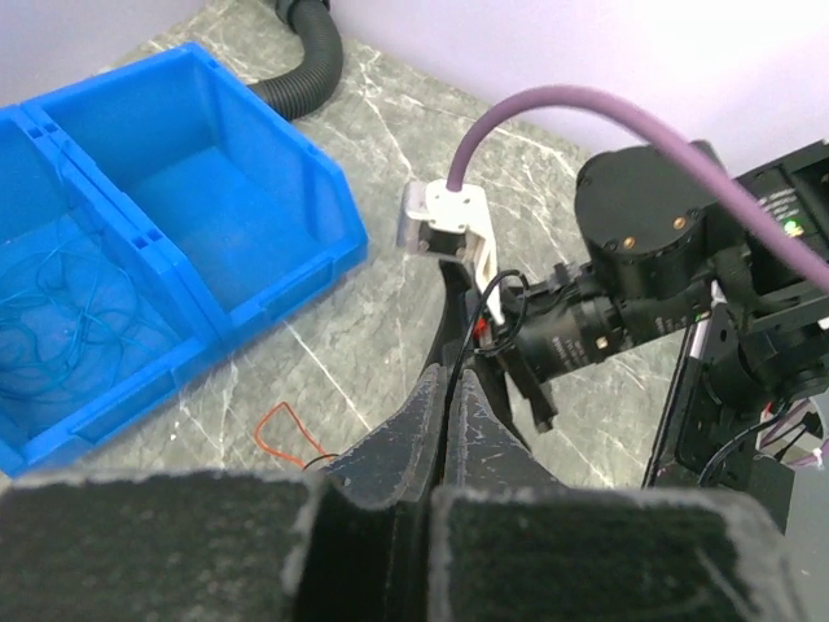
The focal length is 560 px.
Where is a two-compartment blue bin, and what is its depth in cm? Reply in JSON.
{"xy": [145, 220], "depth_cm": 40.1}
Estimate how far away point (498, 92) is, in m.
0.749
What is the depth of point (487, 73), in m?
0.735
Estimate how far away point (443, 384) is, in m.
0.129
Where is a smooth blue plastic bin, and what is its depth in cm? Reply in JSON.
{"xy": [206, 169], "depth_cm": 57.2}
